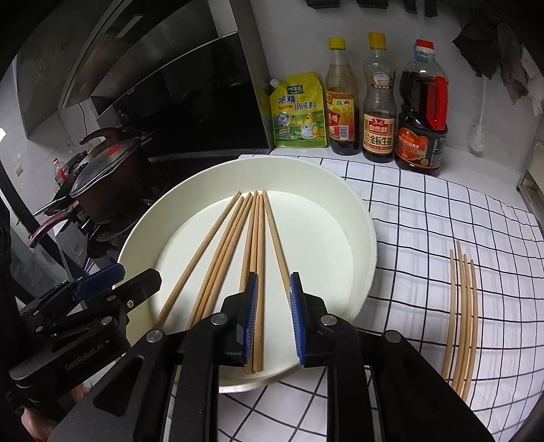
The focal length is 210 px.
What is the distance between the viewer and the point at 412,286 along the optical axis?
195 mm

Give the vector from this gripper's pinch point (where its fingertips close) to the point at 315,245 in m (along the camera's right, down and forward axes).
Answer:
(0.046, -0.021, 0.106)

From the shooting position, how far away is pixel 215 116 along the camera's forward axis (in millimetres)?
437

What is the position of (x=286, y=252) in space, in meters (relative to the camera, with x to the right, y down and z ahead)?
(0.015, 0.023, 0.237)

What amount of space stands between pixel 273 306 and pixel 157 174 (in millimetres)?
369

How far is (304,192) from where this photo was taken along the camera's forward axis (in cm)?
28.2

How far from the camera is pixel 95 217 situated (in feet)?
0.971

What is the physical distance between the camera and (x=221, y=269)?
23.0 cm

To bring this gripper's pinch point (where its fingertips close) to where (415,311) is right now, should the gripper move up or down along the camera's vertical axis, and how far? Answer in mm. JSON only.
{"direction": "down", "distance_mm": 50}

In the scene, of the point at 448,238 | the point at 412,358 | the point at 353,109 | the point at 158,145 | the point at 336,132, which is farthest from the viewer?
the point at 158,145

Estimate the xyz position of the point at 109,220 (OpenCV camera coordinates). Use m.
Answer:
(-0.315, -0.022, 0.313)

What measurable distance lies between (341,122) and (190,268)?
35.4cm

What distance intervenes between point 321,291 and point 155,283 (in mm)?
149

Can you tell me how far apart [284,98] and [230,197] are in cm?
26.7

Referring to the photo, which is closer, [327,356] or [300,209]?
[327,356]

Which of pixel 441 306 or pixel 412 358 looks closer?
pixel 412 358

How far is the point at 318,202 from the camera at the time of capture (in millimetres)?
271

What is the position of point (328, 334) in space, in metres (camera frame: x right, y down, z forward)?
(0.020, 0.038, 0.068)

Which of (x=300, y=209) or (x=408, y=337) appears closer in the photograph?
(x=408, y=337)

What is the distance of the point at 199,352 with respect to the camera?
0.058m

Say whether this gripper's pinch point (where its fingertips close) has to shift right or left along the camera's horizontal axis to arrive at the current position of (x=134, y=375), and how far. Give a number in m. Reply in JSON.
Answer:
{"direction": "left", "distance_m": 0.048}

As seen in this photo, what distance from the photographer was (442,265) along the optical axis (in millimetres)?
199

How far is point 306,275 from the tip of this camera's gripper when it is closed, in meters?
0.090

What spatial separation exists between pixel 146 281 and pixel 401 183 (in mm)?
358

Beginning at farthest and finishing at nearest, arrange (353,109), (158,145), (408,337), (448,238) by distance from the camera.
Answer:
(158,145) > (353,109) > (448,238) > (408,337)

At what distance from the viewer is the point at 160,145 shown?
0.597 meters

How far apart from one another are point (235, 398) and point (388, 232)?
270 mm
